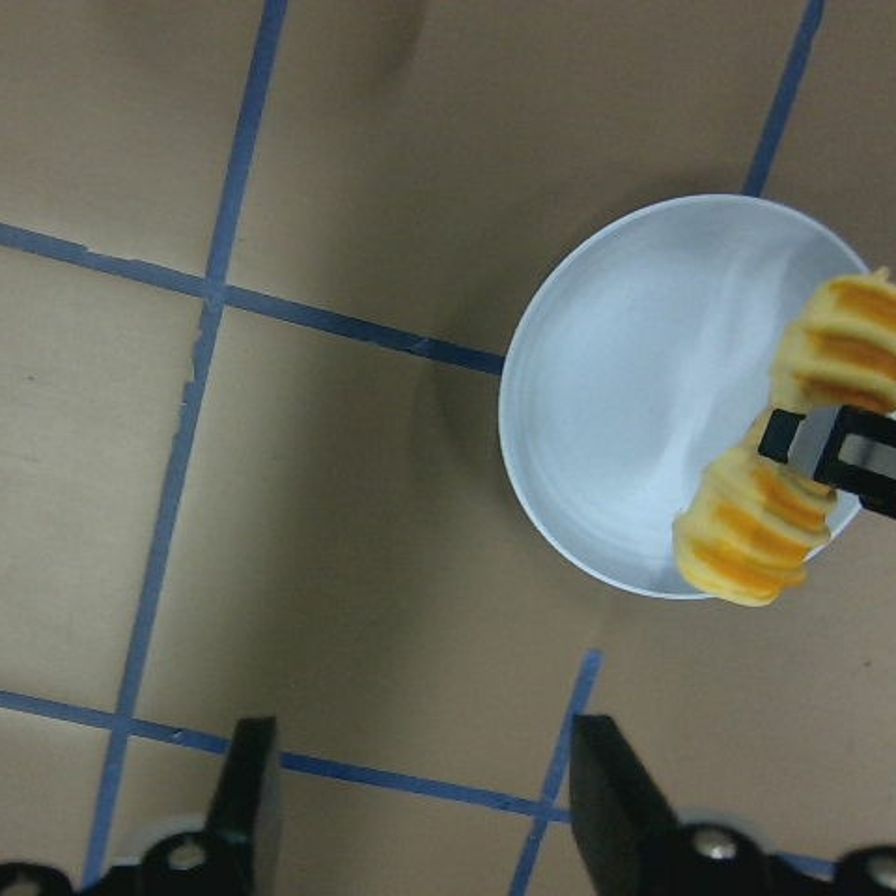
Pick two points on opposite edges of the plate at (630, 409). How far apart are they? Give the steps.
True span ≈ 19.6 cm
Opposite edges: (563, 554), (743, 197)
Apparent span = √((743 - 563)² + (554 - 197)²) = 400 px
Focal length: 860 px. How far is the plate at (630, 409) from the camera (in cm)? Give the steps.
Distance = focal length · true span / apparent span = 860 · 19.6 / 400 = 42.1 cm
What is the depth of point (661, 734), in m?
0.474
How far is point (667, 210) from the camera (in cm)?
42.4
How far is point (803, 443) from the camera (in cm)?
34.4
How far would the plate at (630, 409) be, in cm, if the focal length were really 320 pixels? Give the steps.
Distance = focal length · true span / apparent span = 320 · 19.6 / 400 = 15.7 cm
